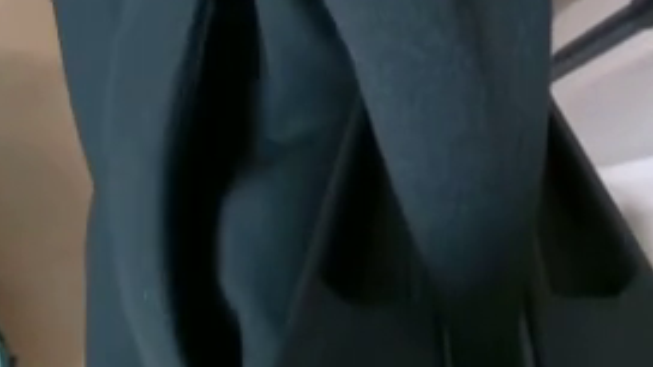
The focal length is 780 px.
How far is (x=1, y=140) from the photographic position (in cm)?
114.9

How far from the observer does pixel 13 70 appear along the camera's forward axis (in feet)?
3.826

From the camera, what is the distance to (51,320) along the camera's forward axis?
1.130 metres

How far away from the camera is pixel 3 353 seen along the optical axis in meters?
0.876

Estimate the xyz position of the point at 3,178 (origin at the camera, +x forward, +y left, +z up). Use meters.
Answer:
(1.142, 0.455, 0.011)

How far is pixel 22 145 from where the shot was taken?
45.43 inches

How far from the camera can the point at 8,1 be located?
1177mm

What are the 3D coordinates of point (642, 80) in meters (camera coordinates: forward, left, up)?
(0.967, -0.412, 0.134)

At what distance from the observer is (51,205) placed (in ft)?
3.779

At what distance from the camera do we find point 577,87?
3.694 ft

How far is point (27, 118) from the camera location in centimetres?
116.1
